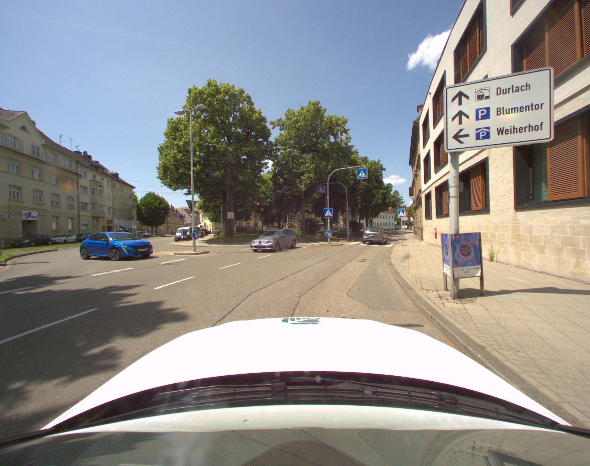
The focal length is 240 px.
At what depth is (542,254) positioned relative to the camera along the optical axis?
629cm

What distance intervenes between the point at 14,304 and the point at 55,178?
48.9 metres

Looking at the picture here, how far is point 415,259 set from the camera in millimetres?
9958

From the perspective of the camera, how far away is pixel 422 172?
21437 mm

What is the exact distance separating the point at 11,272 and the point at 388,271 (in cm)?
1356

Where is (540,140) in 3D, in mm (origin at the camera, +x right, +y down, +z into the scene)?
(4289, -1595, 4013)

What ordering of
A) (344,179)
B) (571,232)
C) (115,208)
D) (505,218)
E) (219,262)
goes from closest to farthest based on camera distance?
1. (571,232)
2. (505,218)
3. (219,262)
4. (344,179)
5. (115,208)

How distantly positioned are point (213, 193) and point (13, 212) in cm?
2848

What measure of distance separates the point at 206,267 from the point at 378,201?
47524 mm

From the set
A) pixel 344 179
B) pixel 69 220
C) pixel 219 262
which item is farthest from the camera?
pixel 69 220

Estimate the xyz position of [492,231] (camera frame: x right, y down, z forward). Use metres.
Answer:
(7.31, -0.04, 8.61)

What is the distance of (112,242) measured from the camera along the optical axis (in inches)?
466

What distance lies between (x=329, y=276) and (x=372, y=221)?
68266 millimetres

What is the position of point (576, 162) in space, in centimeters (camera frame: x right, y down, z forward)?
(660, -164, 540)

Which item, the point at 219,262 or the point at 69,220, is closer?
the point at 219,262

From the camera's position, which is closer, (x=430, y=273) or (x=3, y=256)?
(x=430, y=273)

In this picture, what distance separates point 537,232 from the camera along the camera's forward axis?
253 inches

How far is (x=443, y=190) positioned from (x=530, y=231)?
878 centimetres

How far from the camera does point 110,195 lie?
5647cm

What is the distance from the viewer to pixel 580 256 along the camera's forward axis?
522cm

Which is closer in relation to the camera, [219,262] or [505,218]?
[505,218]

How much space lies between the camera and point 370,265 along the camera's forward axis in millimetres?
9289

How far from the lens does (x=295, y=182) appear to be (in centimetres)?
2551
